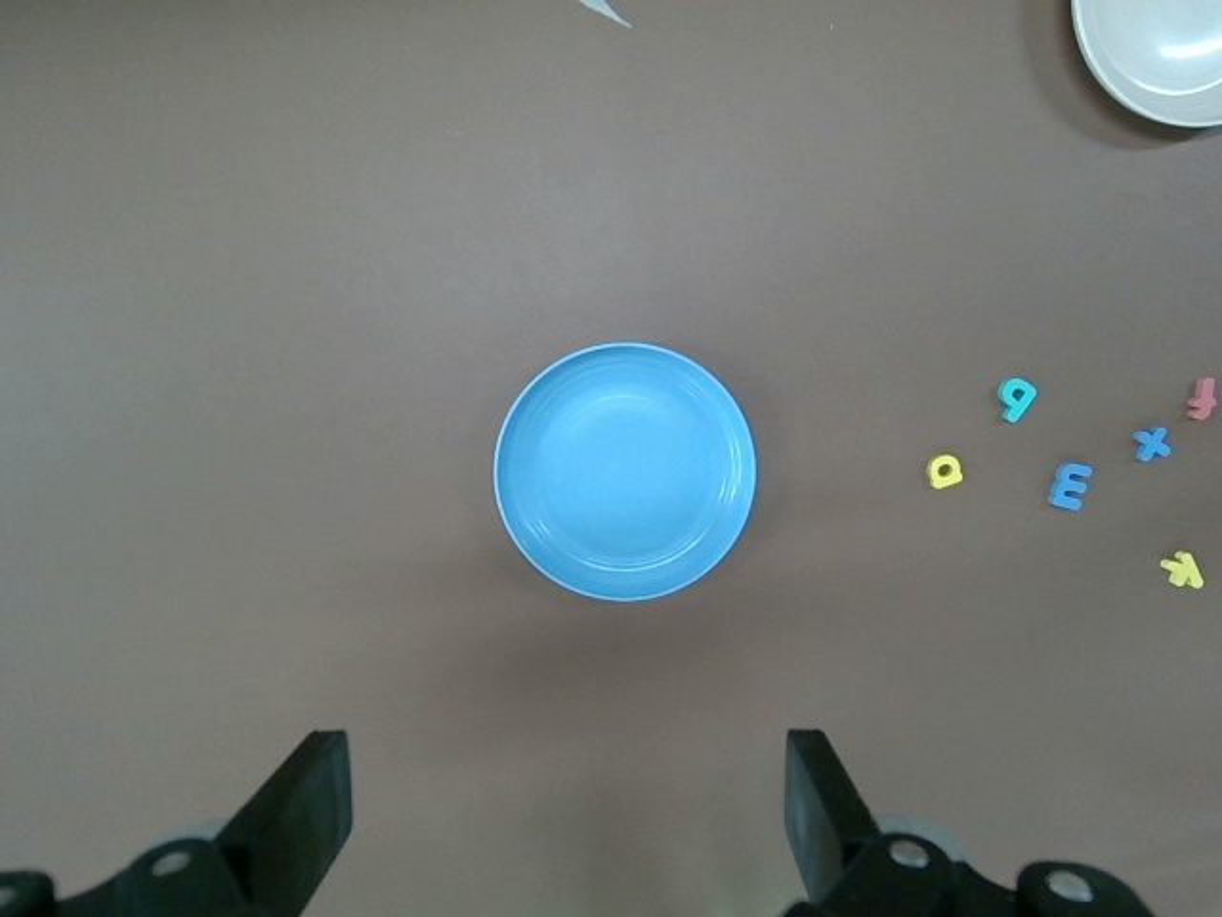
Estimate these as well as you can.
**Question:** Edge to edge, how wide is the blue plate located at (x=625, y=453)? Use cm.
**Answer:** 19.5 centimetres

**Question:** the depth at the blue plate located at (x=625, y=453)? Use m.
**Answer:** 0.573 metres

